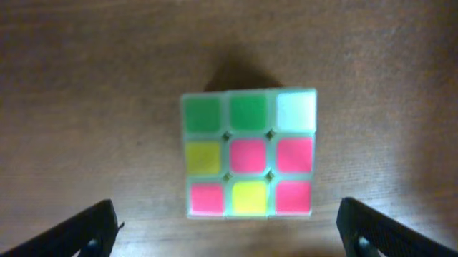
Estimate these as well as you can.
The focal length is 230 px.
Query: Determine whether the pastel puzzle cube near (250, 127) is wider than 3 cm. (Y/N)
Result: Y
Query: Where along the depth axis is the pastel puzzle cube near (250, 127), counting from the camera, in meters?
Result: About 0.097 m
